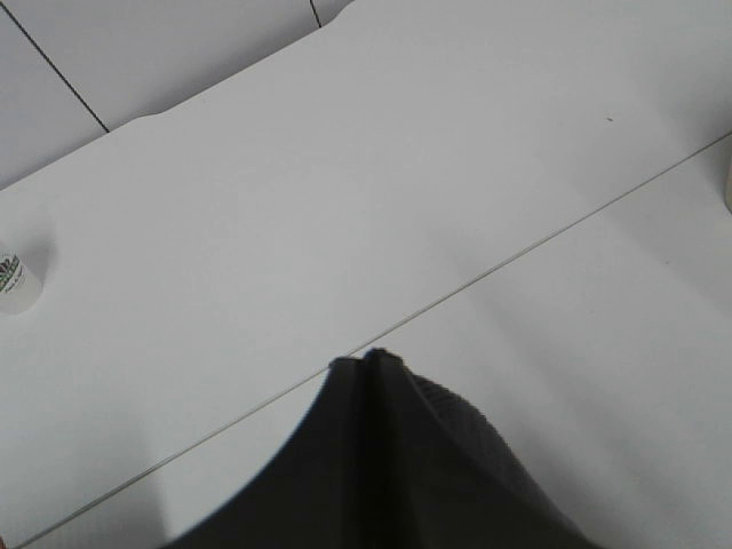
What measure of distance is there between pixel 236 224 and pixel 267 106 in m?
0.23

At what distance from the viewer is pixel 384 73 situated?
2.709 feet

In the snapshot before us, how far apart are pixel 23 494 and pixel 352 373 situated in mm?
631

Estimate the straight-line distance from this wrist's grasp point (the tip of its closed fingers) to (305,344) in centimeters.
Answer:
47.9

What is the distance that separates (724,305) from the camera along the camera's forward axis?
1.619 feet

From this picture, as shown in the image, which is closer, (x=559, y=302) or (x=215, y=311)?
(x=559, y=302)

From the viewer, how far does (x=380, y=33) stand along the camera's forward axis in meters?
0.89

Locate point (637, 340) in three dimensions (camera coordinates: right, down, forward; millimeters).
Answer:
(239, 79, 497)

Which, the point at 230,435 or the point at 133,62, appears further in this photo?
the point at 133,62

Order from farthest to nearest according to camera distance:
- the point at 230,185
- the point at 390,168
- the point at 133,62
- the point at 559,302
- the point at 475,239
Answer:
the point at 133,62 → the point at 230,185 → the point at 390,168 → the point at 475,239 → the point at 559,302

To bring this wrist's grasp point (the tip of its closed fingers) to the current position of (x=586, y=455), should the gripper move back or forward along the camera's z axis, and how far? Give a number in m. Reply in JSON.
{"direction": "forward", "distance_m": 0.333}

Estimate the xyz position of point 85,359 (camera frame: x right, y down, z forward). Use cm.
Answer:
(-32.6, 12.9, 66.6)

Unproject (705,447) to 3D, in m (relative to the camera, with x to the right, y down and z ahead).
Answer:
(0.260, 0.151, 0.434)

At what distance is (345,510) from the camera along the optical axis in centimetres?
6.6

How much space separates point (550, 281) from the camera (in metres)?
0.55

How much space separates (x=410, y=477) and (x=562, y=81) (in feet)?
2.37

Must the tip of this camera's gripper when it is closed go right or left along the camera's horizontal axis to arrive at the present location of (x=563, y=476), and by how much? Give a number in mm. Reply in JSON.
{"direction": "right", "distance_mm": 158}

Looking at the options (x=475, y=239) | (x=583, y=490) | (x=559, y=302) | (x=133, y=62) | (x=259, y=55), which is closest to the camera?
(x=583, y=490)

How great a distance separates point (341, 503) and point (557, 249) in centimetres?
54.2

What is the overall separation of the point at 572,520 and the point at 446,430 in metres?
0.41

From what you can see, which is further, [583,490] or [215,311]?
[215,311]

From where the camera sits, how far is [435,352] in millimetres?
544

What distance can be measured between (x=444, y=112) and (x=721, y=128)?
309 millimetres

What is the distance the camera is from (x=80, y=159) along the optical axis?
0.92 meters

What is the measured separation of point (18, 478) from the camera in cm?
59.7

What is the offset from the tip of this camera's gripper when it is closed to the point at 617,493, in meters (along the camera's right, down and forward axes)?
(0.193, 0.154, 0.312)

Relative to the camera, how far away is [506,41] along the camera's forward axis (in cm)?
78.7
